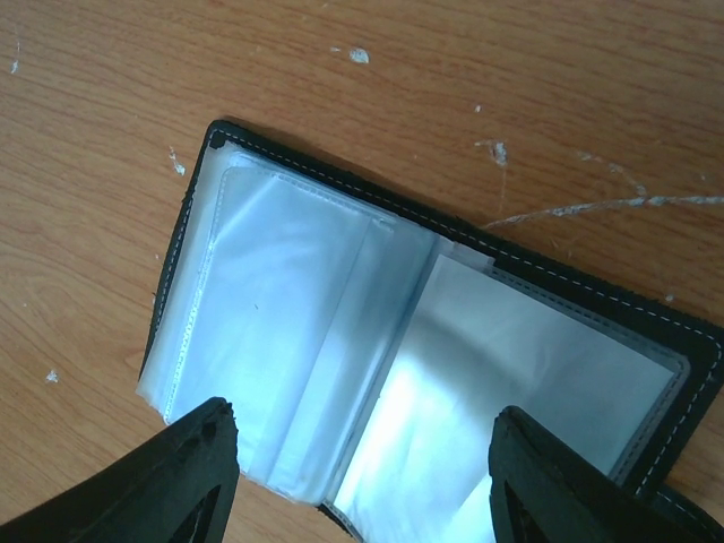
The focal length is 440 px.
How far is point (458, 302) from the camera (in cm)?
11.5
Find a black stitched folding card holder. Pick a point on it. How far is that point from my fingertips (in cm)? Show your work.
Where the fingertips would meet: at (368, 420), depth: about 9.6 cm
Black stitched folding card holder: at (368, 328), depth: about 12.4 cm
Ahead = object depth - fingertip depth = 12.4 - 9.6 = 2.8 cm
Right of the fingertips: about 0.0 cm
Down from the fingertips: about -1.6 cm
Distance = sqrt(ahead^2 + right^2 + down^2) = sqrt(2.8^2 + 0.0^2 + (-1.6)^2) = 3.2 cm
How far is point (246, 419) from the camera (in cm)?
13.9
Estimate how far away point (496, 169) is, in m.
0.117
